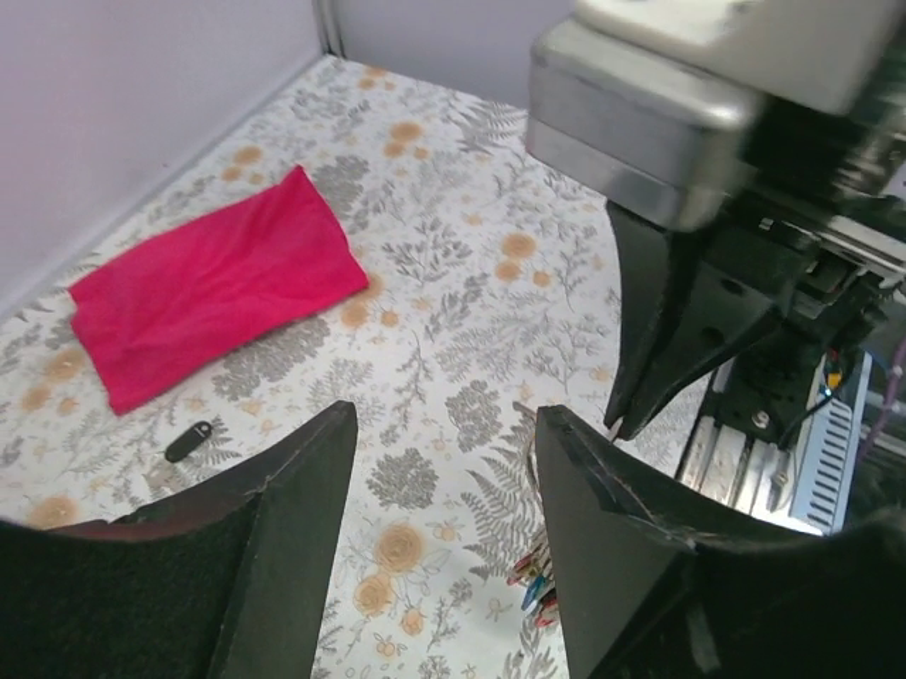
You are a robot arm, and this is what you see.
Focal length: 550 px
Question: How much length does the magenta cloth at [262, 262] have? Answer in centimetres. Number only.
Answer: 29.6

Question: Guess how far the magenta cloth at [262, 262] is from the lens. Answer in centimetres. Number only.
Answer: 61.9

